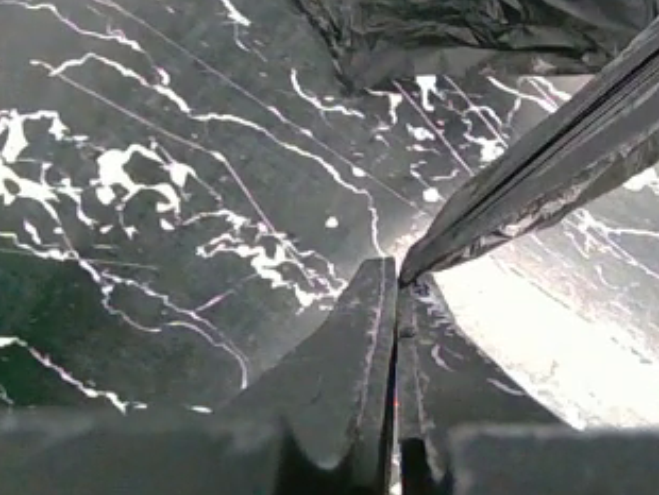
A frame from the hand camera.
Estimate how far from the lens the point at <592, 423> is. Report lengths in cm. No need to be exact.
approx. 39 cm

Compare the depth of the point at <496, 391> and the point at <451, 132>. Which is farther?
the point at <451, 132>

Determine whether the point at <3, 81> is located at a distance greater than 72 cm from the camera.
no

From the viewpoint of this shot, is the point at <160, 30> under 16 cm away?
no

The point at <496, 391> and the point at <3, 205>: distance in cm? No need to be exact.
approx. 34 cm

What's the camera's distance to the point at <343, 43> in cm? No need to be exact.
approx. 40 cm

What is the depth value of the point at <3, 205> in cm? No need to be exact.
approx. 39 cm

